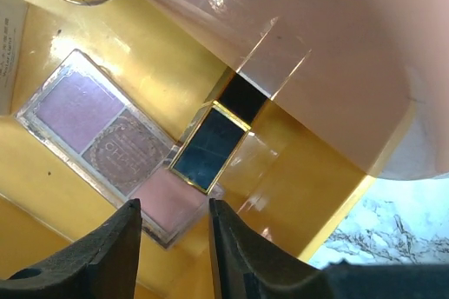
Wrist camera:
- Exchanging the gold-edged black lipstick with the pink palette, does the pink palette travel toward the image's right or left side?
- right
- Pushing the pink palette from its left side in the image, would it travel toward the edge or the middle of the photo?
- the middle
